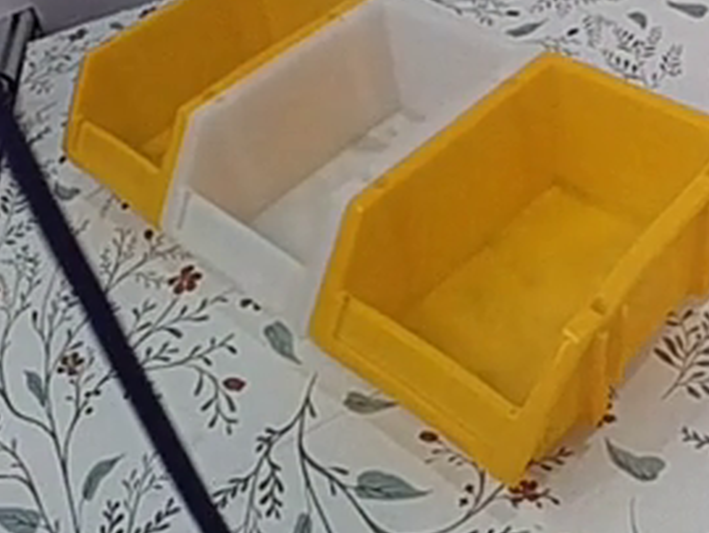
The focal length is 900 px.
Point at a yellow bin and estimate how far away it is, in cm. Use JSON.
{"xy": [505, 271], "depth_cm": 43.7}
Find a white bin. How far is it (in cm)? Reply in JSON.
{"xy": [284, 148], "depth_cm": 49.6}
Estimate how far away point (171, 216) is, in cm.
46.0
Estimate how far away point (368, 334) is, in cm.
37.5
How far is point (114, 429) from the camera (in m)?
0.415
